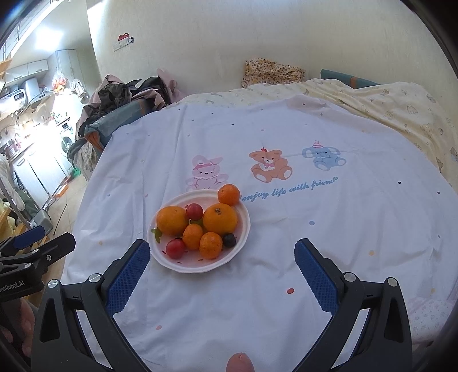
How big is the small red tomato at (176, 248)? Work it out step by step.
True span ≈ 3.2 cm
Edge pixels: (169, 241), (182, 255)
Span in the image = √((182 - 169)² + (255 - 241)²) = 19 px
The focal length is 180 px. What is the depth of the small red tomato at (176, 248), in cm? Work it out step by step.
Depth = focal length × true span / span in the image = 180 × 3.2 / 19 = 30.3 cm
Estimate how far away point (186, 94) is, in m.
1.461
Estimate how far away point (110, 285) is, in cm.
6.1
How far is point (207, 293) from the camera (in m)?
0.237
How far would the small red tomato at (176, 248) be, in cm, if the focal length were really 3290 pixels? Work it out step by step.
Depth = focal length × true span / span in the image = 3290 × 3.2 / 19 = 554.1 cm
